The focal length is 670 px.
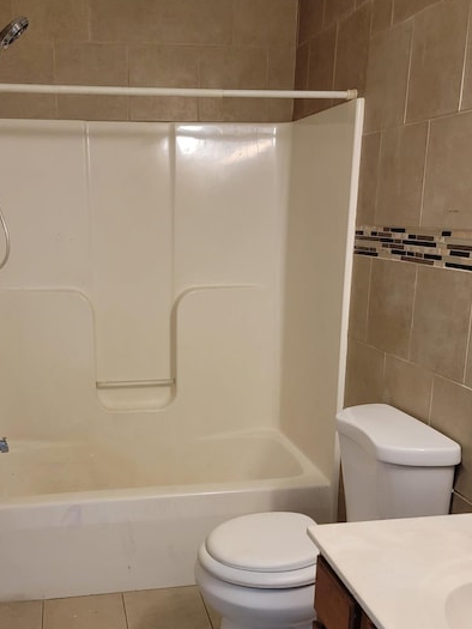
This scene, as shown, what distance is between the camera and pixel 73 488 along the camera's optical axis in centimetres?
287

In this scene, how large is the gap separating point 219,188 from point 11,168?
0.89 metres

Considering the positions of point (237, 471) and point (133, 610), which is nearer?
point (133, 610)

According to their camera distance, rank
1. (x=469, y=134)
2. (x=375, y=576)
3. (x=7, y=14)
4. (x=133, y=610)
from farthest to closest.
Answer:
(x=7, y=14)
(x=133, y=610)
(x=469, y=134)
(x=375, y=576)

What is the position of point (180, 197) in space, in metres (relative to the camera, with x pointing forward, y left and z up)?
(3.01, 0.25, 0.51)

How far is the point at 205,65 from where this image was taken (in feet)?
9.78

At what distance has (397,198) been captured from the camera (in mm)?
2129

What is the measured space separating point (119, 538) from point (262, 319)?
121cm

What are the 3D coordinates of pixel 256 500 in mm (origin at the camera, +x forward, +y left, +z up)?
(2523, -80, -708)

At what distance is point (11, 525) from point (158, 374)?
1.03 metres

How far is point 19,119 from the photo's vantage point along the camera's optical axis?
2.81 metres

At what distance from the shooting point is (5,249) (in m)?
2.85

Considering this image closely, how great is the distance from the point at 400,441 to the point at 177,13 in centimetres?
205

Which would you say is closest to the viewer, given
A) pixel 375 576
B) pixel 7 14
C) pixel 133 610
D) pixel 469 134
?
pixel 375 576

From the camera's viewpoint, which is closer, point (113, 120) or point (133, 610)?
point (133, 610)

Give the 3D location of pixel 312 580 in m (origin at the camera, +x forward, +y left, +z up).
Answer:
(1.80, -0.21, -0.73)

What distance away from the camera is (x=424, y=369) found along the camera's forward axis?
1.97 m

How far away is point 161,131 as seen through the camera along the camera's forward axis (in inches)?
116

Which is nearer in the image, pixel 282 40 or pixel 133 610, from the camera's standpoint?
pixel 133 610

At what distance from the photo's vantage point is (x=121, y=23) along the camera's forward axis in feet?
9.40

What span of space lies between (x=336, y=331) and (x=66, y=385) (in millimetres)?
1237

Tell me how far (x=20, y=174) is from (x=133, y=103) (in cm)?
56

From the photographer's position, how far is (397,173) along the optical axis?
2.13m
